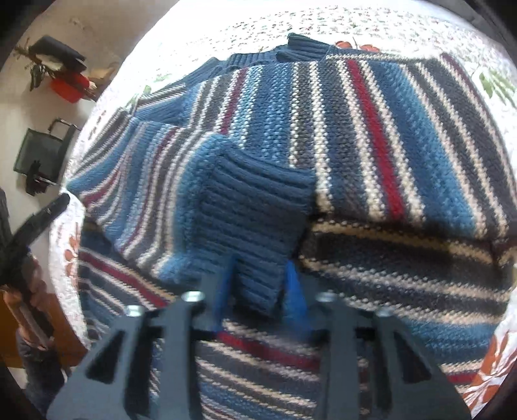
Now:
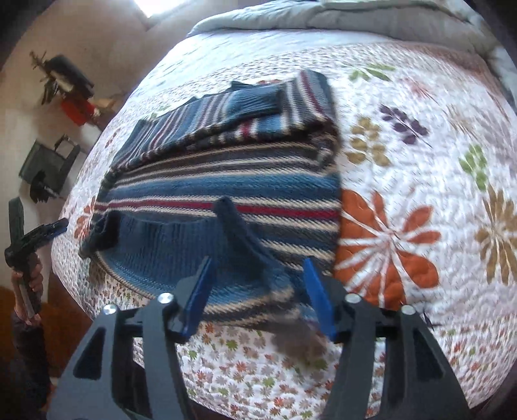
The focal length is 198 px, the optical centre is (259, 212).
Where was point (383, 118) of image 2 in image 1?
out of view
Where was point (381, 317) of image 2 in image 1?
on the gripper
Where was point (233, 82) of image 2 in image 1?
[293, 36]
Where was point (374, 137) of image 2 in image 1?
out of view
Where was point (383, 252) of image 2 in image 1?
out of view
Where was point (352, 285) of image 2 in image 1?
out of view
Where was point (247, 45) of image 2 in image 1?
out of view
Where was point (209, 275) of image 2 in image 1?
on the gripper
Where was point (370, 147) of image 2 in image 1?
out of view
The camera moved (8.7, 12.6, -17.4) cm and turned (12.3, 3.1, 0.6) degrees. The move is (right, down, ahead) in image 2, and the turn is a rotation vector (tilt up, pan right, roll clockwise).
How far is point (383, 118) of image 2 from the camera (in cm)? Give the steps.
In image 1: out of view, so can't triangulate
Depth ≈ 22.6 cm
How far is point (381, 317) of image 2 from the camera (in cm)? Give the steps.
In image 1: it moves with the camera, so can't triangulate
Depth ≈ 6.2 cm
